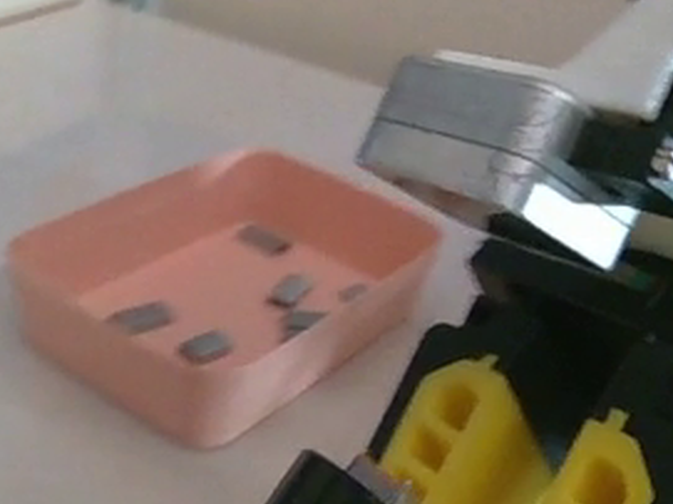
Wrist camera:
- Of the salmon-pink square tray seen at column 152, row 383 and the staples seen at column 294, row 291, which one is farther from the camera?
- I'd go with the staples.
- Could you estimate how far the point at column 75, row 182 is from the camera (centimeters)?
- I'd say 56.0 centimeters.
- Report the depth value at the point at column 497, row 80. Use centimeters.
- 17.0 centimeters.
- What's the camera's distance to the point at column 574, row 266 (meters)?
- The camera is 0.218 meters from the point at column 574, row 266.
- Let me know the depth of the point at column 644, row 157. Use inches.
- Approximately 6.3 inches.
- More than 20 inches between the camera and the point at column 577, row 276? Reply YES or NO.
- NO
